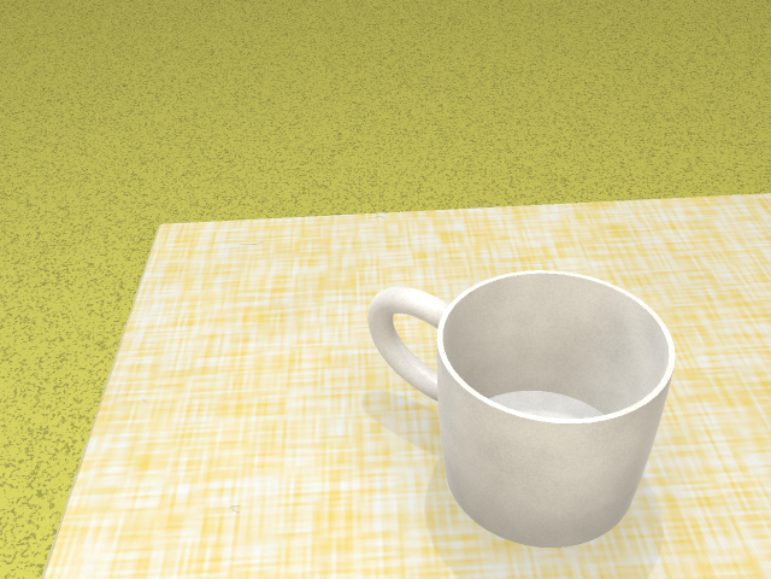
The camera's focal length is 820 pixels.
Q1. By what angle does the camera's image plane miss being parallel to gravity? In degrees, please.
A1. 37

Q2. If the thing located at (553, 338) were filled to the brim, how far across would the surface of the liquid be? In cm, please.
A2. 7.1

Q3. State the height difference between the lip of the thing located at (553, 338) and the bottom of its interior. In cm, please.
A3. 5.5

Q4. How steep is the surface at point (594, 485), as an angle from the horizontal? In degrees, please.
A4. 87

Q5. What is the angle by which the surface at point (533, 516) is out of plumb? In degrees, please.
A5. 5

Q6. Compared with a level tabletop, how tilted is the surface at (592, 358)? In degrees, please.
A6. 87

